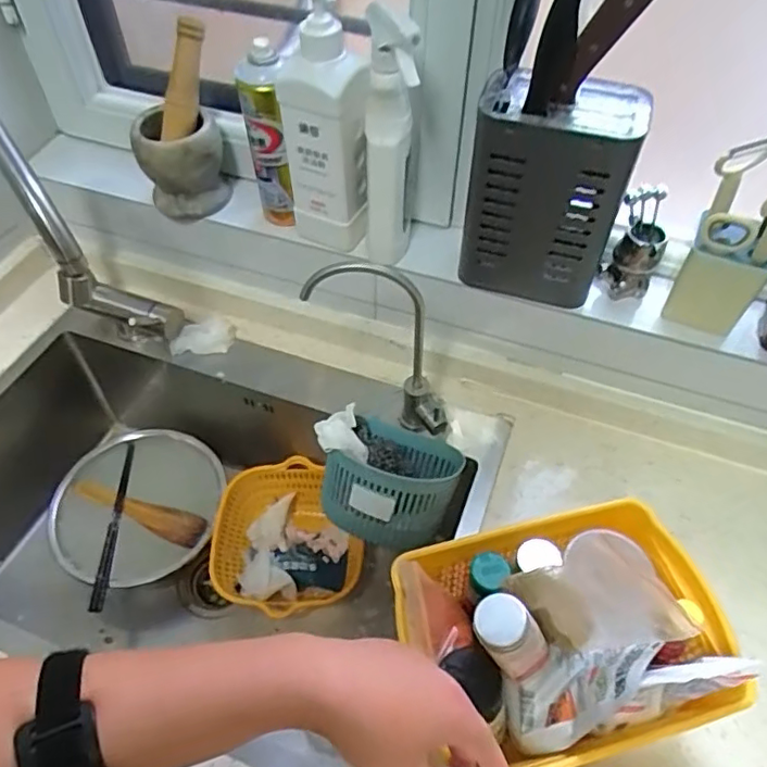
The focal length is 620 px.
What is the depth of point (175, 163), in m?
0.728
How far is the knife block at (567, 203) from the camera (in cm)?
63.2
